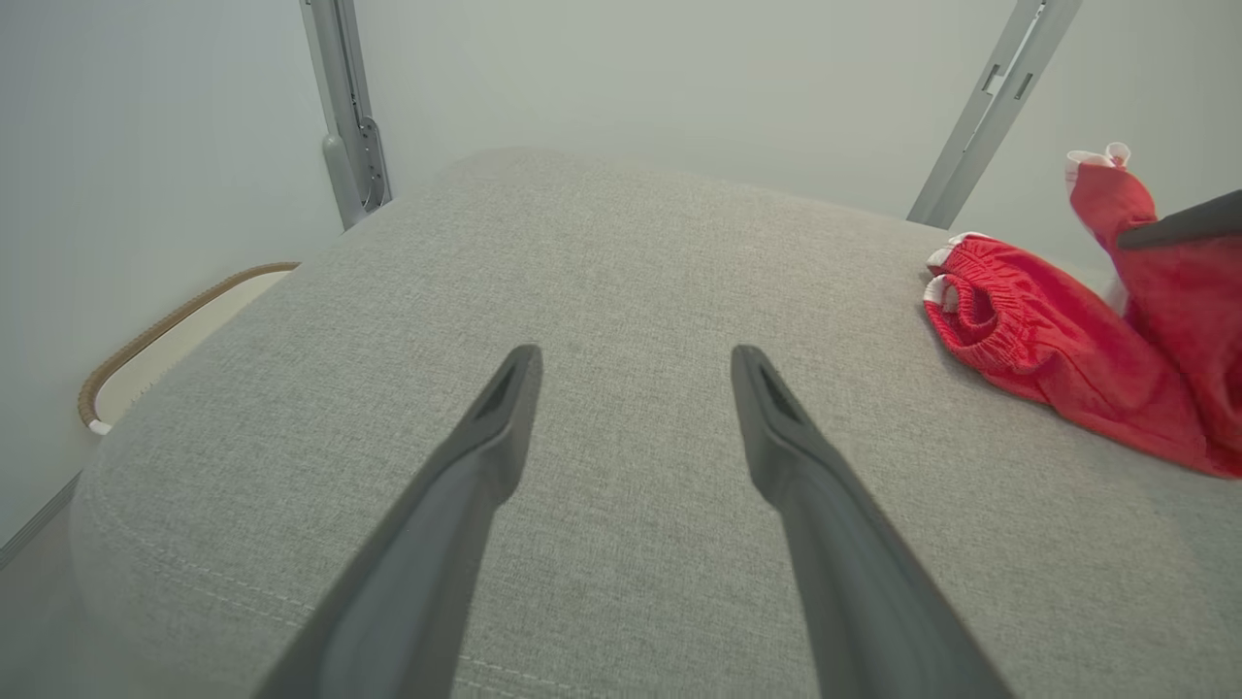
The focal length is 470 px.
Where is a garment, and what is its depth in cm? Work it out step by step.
Pixel: (1024, 323)
Edge pixels: (1059, 412), (1116, 313)
Size in pixels = sqrt((1116 - 1059)^2 + (412 - 313)^2) = 114 px
Actual size: about 6.4 cm
Distance from the camera = focal length * actual size / size in pixels = 470 * 6.4 / 114 = 26.4 cm
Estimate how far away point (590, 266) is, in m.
0.330
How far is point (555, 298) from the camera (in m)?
0.300
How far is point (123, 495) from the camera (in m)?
0.200
